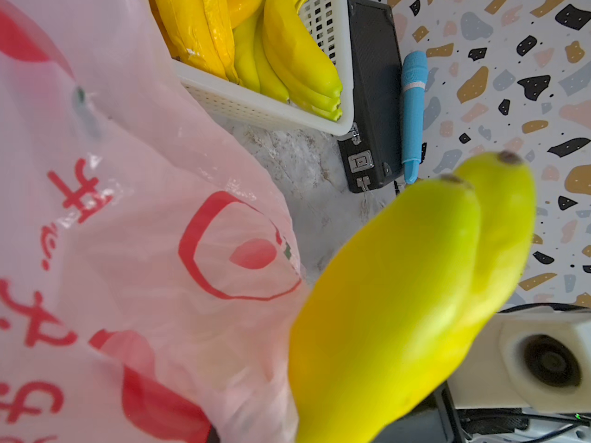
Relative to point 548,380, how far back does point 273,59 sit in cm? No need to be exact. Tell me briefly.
That's about 25 cm.
